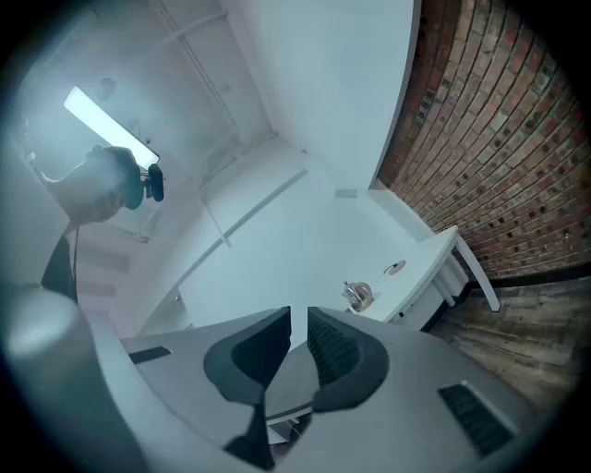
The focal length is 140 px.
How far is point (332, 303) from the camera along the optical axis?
1.102m

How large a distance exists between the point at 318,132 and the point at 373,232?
109.0cm

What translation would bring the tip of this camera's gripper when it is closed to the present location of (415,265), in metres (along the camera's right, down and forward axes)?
(0.743, 0.124, 0.586)

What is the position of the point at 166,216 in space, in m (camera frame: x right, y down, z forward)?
(-2.236, -0.353, 1.889)

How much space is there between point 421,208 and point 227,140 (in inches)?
100.26

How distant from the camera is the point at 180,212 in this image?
5.948 ft

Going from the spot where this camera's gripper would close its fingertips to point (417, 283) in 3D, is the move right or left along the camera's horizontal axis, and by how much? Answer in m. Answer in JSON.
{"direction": "right", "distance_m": 0.585}

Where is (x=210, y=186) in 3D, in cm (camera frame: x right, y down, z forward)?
(-126.6, -75.3, 180.5)

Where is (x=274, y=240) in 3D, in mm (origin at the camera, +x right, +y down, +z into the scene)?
(-212, 38, 1400)

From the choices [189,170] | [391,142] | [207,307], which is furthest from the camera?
[189,170]

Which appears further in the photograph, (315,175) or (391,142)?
(315,175)

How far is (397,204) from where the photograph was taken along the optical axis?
1070mm

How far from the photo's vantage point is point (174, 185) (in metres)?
1.624

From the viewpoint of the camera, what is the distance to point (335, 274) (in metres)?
1.174

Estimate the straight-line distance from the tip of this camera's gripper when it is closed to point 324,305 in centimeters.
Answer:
116.7

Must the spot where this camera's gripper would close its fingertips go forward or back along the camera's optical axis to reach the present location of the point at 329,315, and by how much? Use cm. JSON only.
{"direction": "back", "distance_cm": 1.9}

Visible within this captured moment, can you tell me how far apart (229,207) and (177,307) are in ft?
5.485

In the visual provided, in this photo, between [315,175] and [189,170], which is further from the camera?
[189,170]

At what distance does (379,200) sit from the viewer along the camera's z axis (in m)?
1.122

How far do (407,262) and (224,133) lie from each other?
8.588 feet

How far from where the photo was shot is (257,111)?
4.830ft

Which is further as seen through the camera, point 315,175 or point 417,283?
point 315,175

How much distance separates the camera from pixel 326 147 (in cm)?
122.4

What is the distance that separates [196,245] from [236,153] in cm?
145.3

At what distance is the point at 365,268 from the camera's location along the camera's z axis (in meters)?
1.131

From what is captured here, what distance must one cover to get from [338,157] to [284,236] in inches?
37.04

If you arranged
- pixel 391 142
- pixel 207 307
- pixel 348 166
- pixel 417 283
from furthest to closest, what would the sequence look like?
pixel 207 307, pixel 348 166, pixel 391 142, pixel 417 283
